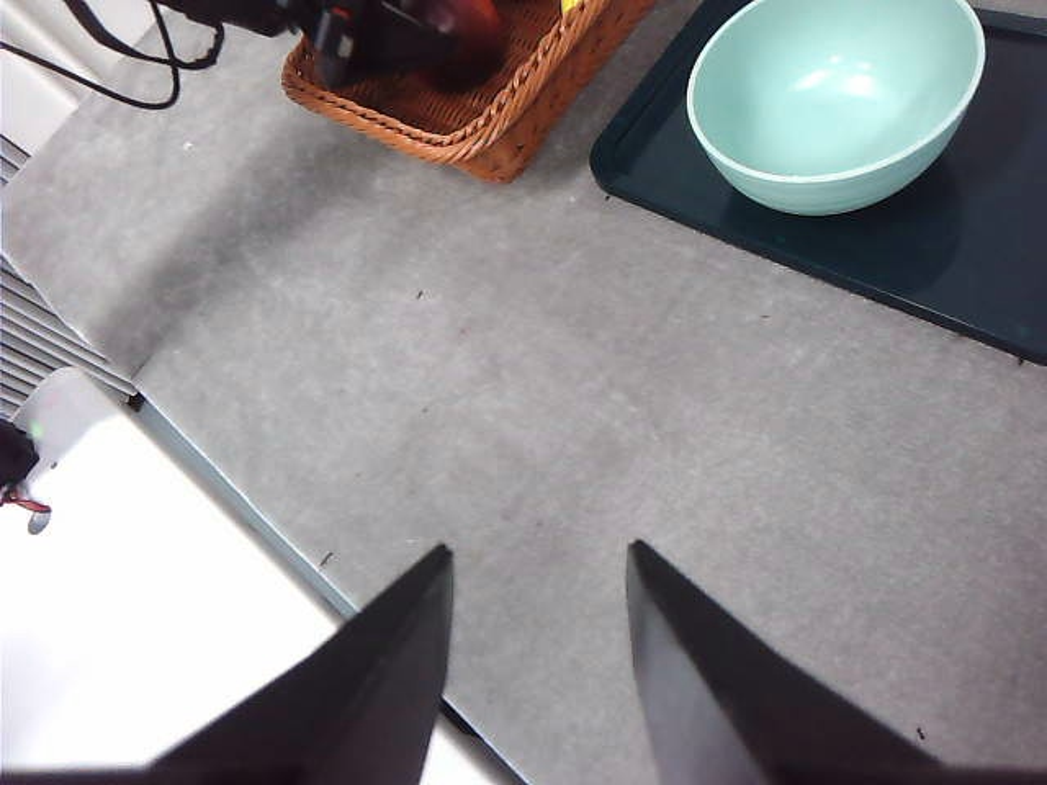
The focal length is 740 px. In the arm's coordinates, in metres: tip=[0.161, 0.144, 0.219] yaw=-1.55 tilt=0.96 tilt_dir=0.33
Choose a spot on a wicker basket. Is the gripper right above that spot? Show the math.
Wicker basket: at (488, 130)
Going straight down, the gripper lands at: (744, 709)
Error right in the image ≈ -0.080 m
Error up in the image ≈ 0.271 m
Image right, in the arm's axes = (cos(yaw), sin(yaw)) = (cos(-1.55), sin(-1.55)) = (0.021, -1.000)
Image up, in the arm's axes = (-sin(yaw), cos(yaw)) = (1.000, 0.021)
Move = error right · image right + error up · image up = -0.080 · (0.021, -1.000) + 0.271 · (1.000, 0.021) = (0.269, 0.086) m
Goal = tip + move = (0.161, 0.144) + (0.269, 0.086) = (0.430, 0.230) m
Length of the move = √(0.269² + 0.086²) = 0.282 m
Lined up (within 0.02 m)? 0.282 ≥ 0.02, so no
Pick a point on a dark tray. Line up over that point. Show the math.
Dark tray: at (946, 252)
Going straight down, the gripper lands at: (744, 709)
Error right in the image ≈ 0.113 m
Error up in the image ≈ 0.180 m
Image right, in the arm's axes = (cos(yaw), sin(yaw)) = (cos(-1.55), sin(-1.55)) = (0.021, -1.000)
Image up, in the arm's axes = (-sin(yaw), cos(yaw)) = (1.000, 0.021)
Move = error right · image right + error up · image up = 0.113 · (0.021, -1.000) + 0.180 · (1.000, 0.021) = (0.182, -0.109) m
Goal = tip + move = (0.161, 0.144) + (0.182, -0.109) = (0.343, 0.035) m
Length of the move = √(0.182² + (-0.109)²) = 0.212 m
Lined up before moving (within 0.02 m)? 0.212 ≥ 0.02, so no
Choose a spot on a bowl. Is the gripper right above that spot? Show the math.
Bowl: at (823, 102)
Going straight down, the gripper lands at: (744, 709)
Error right in the image ≈ 0.080 m
Error up in the image ≈ 0.279 m
Image right, in the arm's axes = (cos(yaw), sin(yaw)) = (cos(-1.55), sin(-1.55)) = (0.021, -1.000)
Image up, in the arm's axes = (-sin(yaw), cos(yaw)) = (1.000, 0.021)
Move = error right · image right + error up · image up = 0.080 · (0.021, -1.000) + 0.279 · (1.000, 0.021) = (0.281, -0.074) m
Goal = tip + move = (0.161, 0.144) + (0.281, -0.074) = (0.442, 0.070) m
Length of the move = √(0.281² + (-0.074)²) = 0.291 m
Lined up (within 0.02 m)? 0.291 ≥ 0.02, so no
